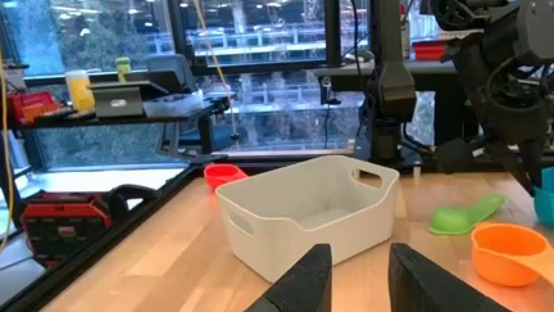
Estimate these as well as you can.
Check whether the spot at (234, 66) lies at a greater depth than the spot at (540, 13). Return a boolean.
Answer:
true
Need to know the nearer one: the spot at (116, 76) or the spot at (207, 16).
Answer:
the spot at (116, 76)
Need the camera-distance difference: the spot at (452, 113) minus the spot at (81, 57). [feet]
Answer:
-8.2 feet
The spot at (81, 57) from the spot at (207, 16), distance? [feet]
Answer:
3.6 feet
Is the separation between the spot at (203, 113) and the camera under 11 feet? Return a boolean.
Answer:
true
